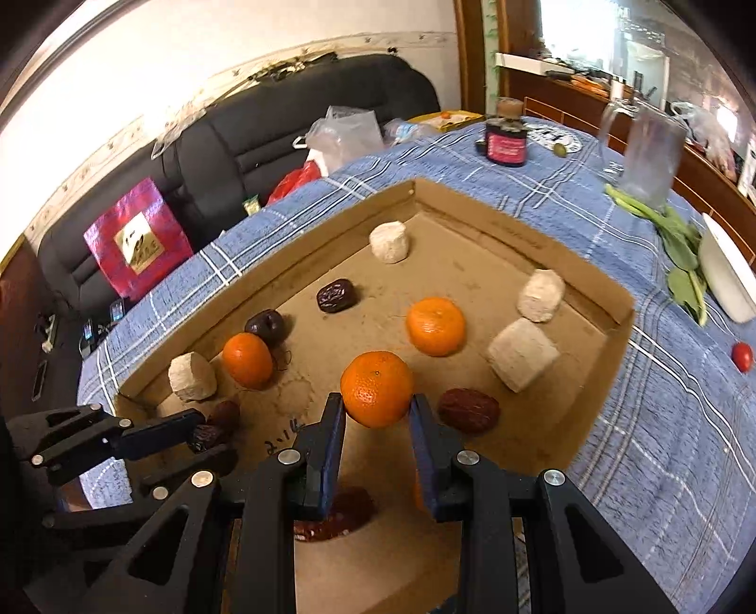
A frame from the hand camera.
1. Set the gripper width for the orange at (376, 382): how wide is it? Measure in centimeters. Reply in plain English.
roughly 2.9 centimetres
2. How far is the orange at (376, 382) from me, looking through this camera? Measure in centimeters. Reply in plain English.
I'd say 11.1 centimetres.
